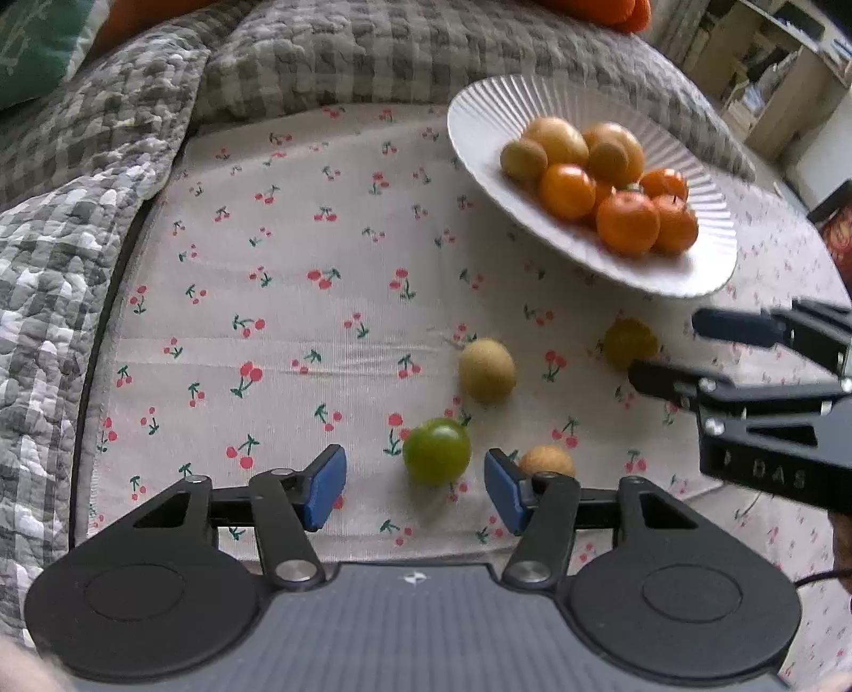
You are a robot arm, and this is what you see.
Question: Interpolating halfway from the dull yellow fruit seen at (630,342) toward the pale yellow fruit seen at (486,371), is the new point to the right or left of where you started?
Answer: left

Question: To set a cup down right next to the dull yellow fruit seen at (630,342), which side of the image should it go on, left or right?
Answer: right

